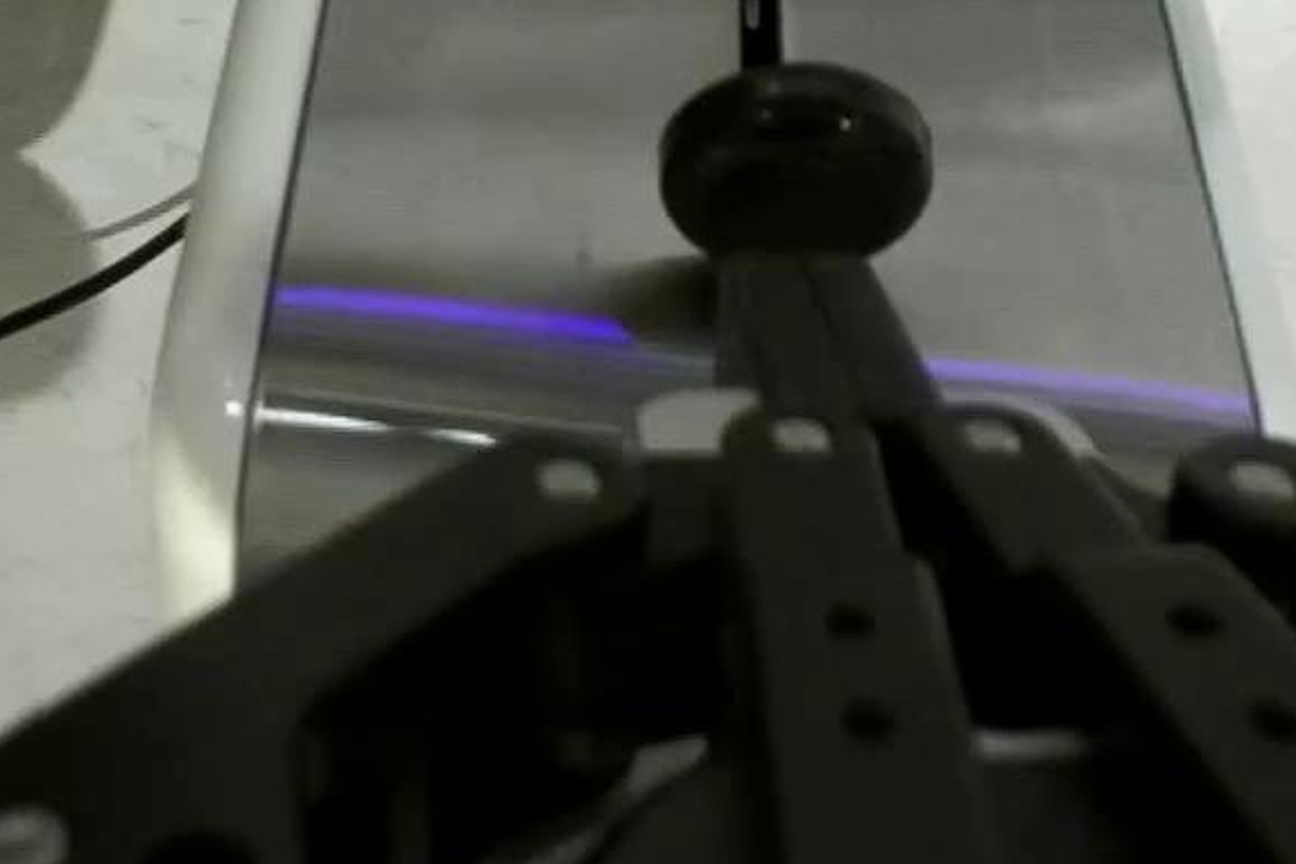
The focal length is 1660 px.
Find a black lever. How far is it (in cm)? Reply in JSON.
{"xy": [799, 161], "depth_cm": 19.1}
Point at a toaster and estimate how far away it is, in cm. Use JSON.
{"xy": [521, 91], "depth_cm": 23.7}
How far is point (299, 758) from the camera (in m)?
0.09
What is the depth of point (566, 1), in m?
0.25
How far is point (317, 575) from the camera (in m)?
0.11
